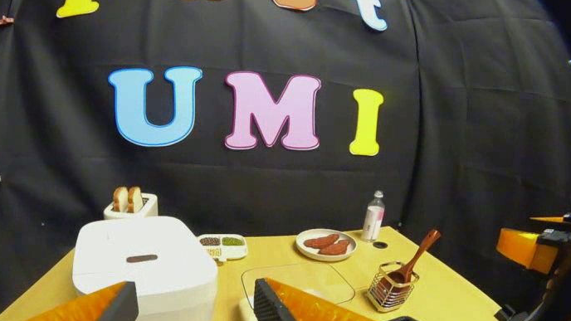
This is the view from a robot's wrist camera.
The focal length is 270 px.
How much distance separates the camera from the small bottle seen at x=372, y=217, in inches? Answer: I'd estimate 35.6 inches.
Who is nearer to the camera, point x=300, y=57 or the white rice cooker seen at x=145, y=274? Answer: That's the white rice cooker seen at x=145, y=274.
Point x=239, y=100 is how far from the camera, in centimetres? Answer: Somewhere near 88.6 centimetres.
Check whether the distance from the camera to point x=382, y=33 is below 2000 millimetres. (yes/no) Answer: yes
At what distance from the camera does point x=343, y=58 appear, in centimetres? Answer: 95.6 centimetres or so.
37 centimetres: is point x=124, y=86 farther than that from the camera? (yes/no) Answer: yes
